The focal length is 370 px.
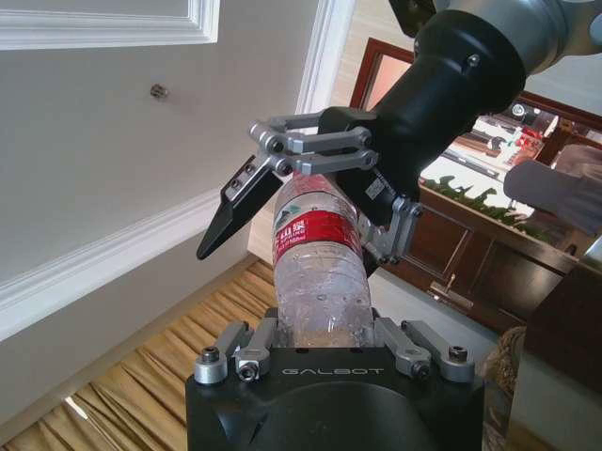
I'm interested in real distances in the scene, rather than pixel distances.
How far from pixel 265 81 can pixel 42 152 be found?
1393mm

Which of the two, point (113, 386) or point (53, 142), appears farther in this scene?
point (113, 386)

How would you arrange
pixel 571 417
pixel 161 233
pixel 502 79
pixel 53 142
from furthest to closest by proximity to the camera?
pixel 161 233, pixel 53 142, pixel 571 417, pixel 502 79

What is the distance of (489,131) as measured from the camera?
7.382 feet

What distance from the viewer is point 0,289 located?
155.1cm

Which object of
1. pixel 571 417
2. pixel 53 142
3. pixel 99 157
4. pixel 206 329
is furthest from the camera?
pixel 206 329

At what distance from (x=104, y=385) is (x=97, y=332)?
0.50 meters

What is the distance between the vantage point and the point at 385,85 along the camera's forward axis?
2629 millimetres

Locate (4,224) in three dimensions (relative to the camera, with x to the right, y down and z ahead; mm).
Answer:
(-1182, -26, 1455)

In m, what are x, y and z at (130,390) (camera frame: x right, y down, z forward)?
(-1.028, 0.957, 2.196)

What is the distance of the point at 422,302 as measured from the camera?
212.1 cm

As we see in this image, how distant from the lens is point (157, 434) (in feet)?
6.68

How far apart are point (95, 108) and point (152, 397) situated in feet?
5.40

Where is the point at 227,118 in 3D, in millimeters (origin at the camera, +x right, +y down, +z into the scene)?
(-458, -681, 2250)

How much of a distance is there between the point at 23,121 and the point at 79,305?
818 millimetres

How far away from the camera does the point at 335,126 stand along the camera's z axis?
0.631 feet

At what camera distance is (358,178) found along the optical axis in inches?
8.03

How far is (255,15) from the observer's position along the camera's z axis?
202.8cm

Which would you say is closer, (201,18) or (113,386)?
(201,18)

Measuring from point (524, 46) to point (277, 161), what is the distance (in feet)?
0.47

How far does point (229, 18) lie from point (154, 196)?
3.369 feet

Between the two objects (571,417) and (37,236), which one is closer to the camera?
(571,417)

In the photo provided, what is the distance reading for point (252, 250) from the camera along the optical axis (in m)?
2.80
